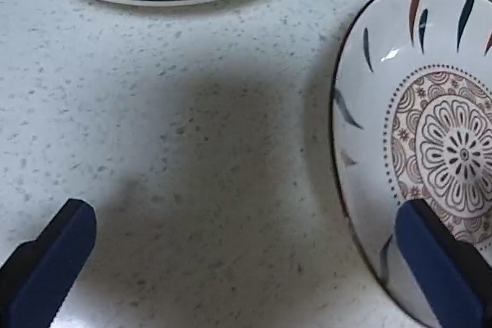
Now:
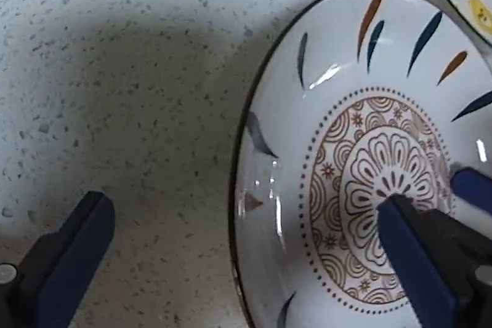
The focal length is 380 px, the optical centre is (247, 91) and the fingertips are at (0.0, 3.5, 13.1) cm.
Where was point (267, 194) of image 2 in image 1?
[359, 156]
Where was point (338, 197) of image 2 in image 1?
[416, 156]
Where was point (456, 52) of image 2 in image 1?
out of view
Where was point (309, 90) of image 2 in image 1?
[377, 73]
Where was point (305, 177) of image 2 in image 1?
[386, 142]
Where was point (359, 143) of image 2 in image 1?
[425, 111]
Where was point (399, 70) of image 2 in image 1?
[448, 47]
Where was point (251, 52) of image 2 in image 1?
[327, 52]
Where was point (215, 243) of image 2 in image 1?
[323, 202]
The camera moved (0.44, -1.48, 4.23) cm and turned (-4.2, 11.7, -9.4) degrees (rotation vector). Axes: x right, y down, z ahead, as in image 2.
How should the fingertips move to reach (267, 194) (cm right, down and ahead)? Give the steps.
Same point in image 1: (359, 156)
Lens distortion: small
With the camera's turn undone = (359, 156) rotated by (4.2, -11.7, 9.4) degrees = (269, 136)
Shift in y = 136 − 194 = -58 px
Pixels from centre = 136 − 91 = 45 px
Depth = (focal length × move down − pixels from centre × move ahead) ÷ shift = (380 × (-1.48) − 45 × 4.23) ÷ (-58) = (-562.4 − 190.35) ÷ (-58) = -752.75 ÷ (-58) = 13.0 cm
Right of the camera = (x − centre x) × depth ÷ focal length = (267 − 247) × 13.0 ÷ 380 = 0.7 cm
Down from the camera = (y − centre y) × depth ÷ focal length = (194 − 91) × 13.0 ÷ 380 = 3.5 cm
From the fingertips = (right, down, depth) − fingertips = (0.7, 3.5, 13.0) − (0.0, 3.5, 13.1) = (0.7, 0.0, -0.1) cm
Between the fingers? yes
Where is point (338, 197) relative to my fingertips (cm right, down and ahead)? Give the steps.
Same point in image 1: (416, 156)
Lens distortion: significant, but it mostly cancels in the depth
With the camera's turn undone = (416, 156) rotated by (4.2, -11.7, 9.4) degrees = (319, 143)
Shift in y = 143 − 197 = -54 px
Pixels from centre = 143 − 91 = 52 px
Depth = (focal length × move down − pixels from centre × move ahead) ÷ shift = (380 × (-1.48) − 52 × 4.23) ÷ (-54) = (-562.4 − 219.96) ÷ (-54) = -782.36 ÷ (-54) = 14.5 cm
Right of the camera ≈ 3.7 cm
Down from the camera ≈ 4.3 cm
From the fingertips = (right, down, depth) − fingertips = (3.7, 4.3, 14.5) − (0.0, 3.5, 13.1) = (3.7, 0.8, 1.4) cm
Between the fingers? maybe
